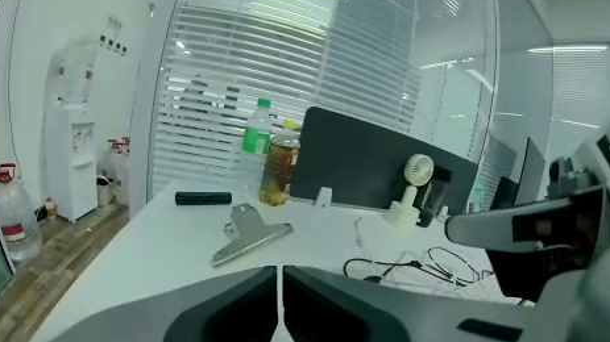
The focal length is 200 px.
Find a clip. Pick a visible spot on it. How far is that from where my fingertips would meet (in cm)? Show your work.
Where the fingertips would meet: at (292, 264), depth ≈ 11.0 cm
Clip: at (249, 234), depth ≈ 30.0 cm
Forward = object depth − fingertip depth = 30.0 − 11.0 = 19.0 cm
Right of the fingertips ≈ -5.4 cm
Down from the fingertips ≈ 4.2 cm
Straight-line distance = √(forward² + right² + down²) = √(19.0² + (-5.4)² + 4.2²) = 20.2 cm
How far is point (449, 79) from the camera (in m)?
0.590
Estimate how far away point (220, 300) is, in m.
0.066
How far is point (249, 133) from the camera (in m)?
0.428
